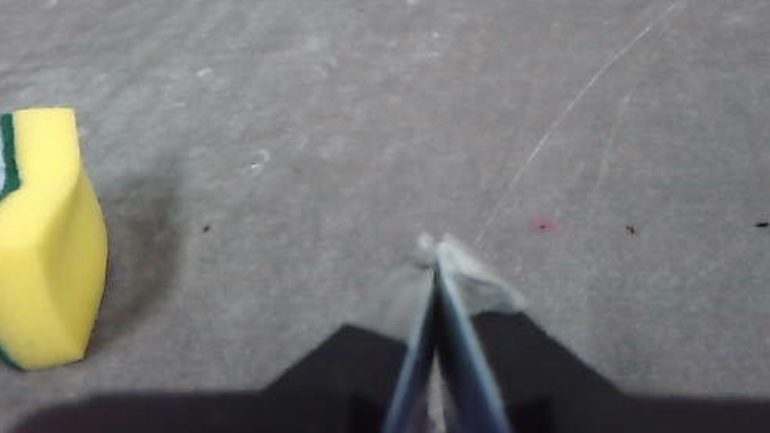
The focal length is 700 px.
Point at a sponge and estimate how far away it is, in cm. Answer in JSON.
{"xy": [30, 258], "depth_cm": 24.5}
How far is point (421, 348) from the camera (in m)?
0.104
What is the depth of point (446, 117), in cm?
38.6
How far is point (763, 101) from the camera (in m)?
0.360
